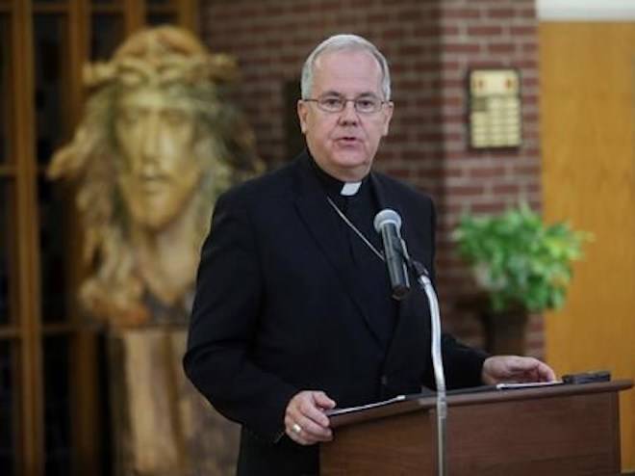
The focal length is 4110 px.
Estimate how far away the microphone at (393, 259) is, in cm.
850.0
